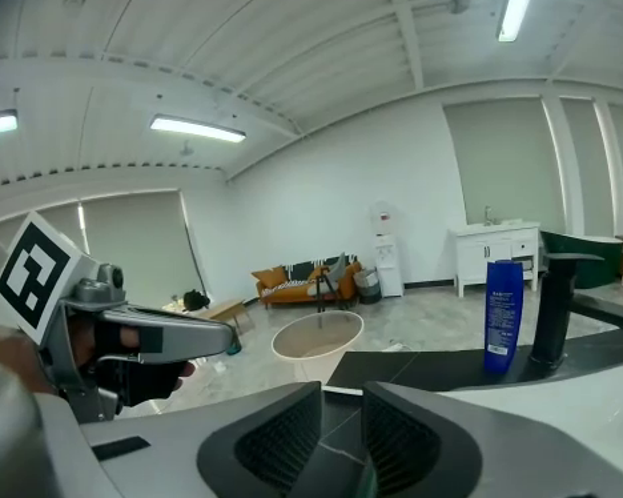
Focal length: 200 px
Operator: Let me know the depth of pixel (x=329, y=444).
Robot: around 0.6 feet
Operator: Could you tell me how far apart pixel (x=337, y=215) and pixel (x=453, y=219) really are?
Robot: around 5.5 feet
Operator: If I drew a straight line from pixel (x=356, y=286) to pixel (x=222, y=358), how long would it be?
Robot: around 6.3 feet
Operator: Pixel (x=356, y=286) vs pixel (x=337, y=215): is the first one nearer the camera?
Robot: yep
